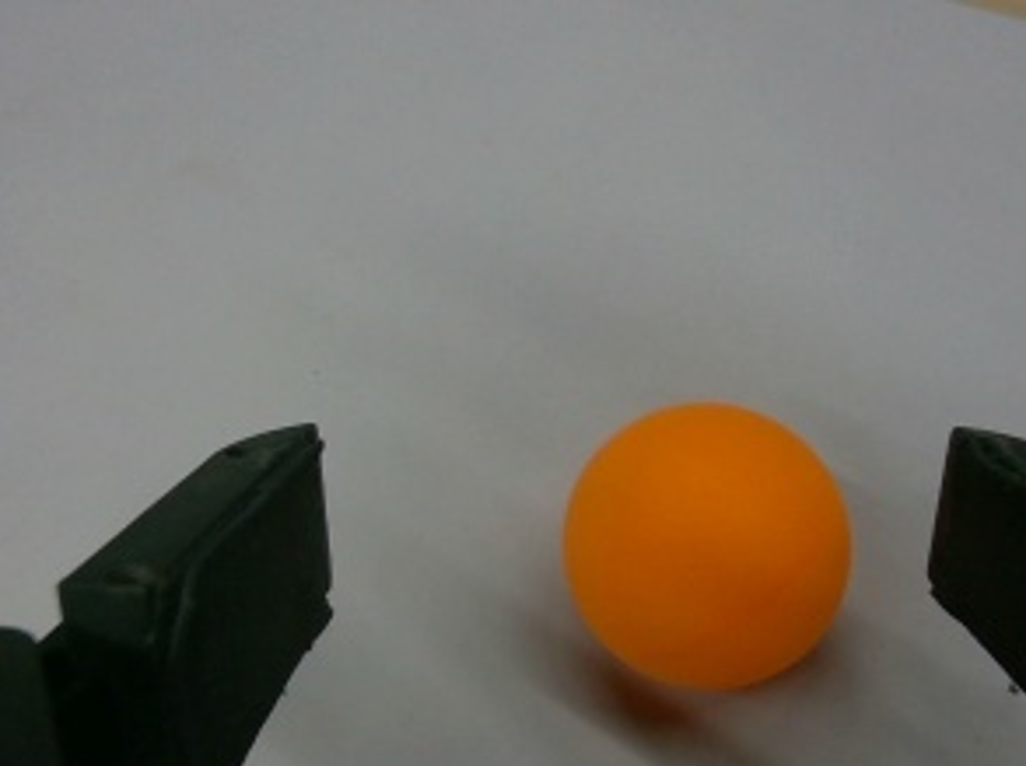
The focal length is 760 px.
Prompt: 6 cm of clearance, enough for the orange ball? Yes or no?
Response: yes

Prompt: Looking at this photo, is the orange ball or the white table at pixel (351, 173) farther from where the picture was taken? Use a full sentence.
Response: Comparing the white table and the orange ball, the more distant object is the white table.

